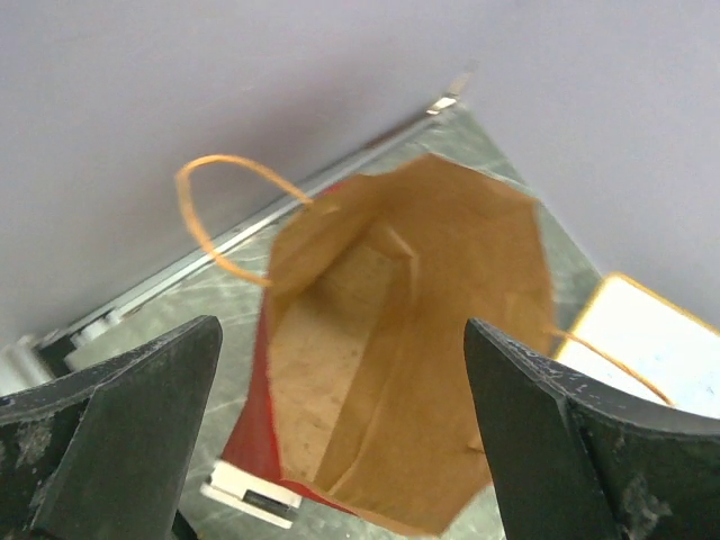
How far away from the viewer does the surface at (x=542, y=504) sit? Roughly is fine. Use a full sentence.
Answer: Along the camera's viewing axis, the surface at (x=542, y=504) is 8 cm out.
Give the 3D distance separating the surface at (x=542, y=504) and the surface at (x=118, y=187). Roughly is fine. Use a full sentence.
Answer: The actual distance between the surface at (x=542, y=504) and the surface at (x=118, y=187) is close to 36 cm.
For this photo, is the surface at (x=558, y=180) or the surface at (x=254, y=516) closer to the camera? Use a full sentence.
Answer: Looking at the surface at (x=558, y=180) and the surface at (x=254, y=516), the camera sits closer to the surface at (x=254, y=516).
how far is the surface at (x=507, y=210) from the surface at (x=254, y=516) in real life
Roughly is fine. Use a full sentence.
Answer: distance from the surface at (x=254, y=516) to the surface at (x=507, y=210) is roughly 42 cm
